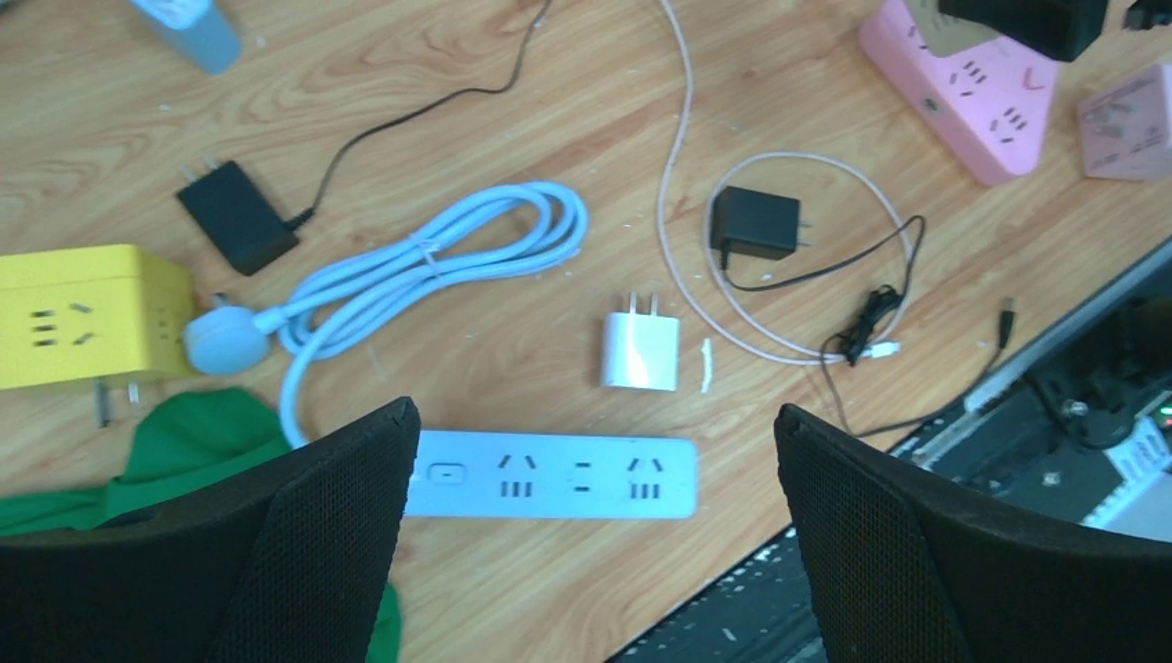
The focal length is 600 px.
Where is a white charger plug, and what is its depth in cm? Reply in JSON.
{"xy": [641, 350], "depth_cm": 33.6}
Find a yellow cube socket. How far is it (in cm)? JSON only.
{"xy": [83, 315], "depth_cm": 25.7}
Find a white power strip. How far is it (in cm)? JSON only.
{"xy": [553, 475], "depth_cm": 31.7}
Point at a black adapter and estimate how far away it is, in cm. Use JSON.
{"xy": [753, 223], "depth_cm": 36.0}
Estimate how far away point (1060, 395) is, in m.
0.408
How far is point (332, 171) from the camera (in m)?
0.341
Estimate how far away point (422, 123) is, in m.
0.355
